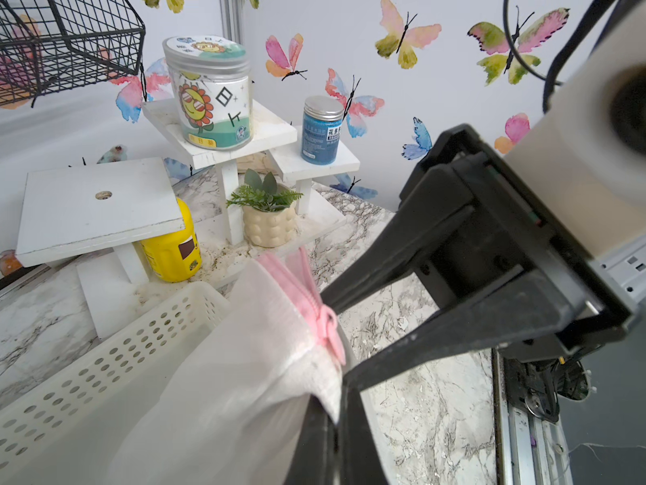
Prompt: Estimate how far from the lens the spot at pixel (30, 176) is. Tell me briefly.
Response: About 351 mm from the camera.

Prompt: Estimate how far from the lens the spot at pixel (600, 373) is. Tell me briefly.
Response: About 457 mm from the camera.

Prompt: Estimate how far from the lens the spot at pixel (30, 235) is. Tell me briefly.
Response: About 290 mm from the camera.

Prompt: Estimate how far from the lens the spot at pixel (119, 381) is. Tell me briefly.
Response: About 334 mm from the camera.

Prompt: Estimate how far from the lens the spot at pixel (521, 319) is. Tell me briefly.
Response: About 96 mm from the camera.

Prompt: Estimate how far from the lens the spot at pixel (63, 119) is. Tell me briefly.
Response: About 440 mm from the camera.

